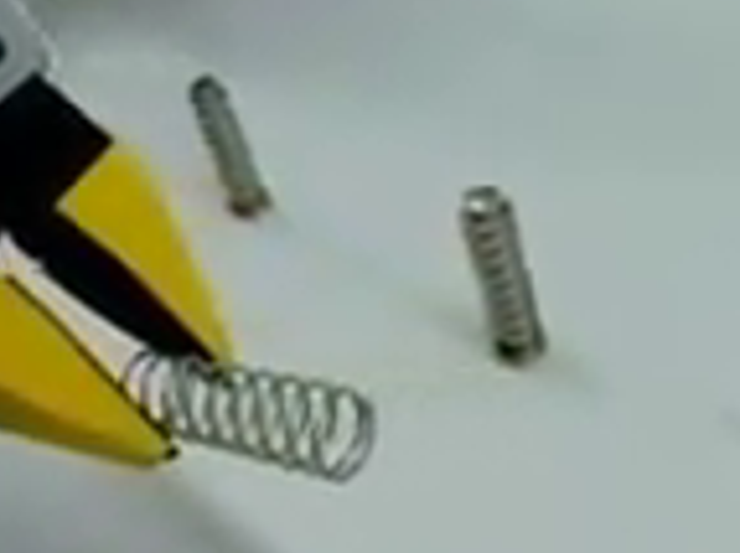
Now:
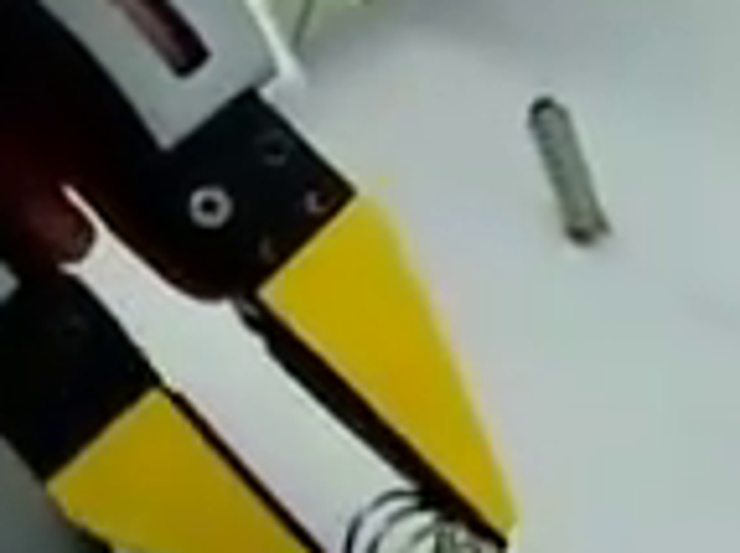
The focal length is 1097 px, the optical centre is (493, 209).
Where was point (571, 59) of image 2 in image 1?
[250, 41]
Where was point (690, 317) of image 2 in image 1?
[341, 282]
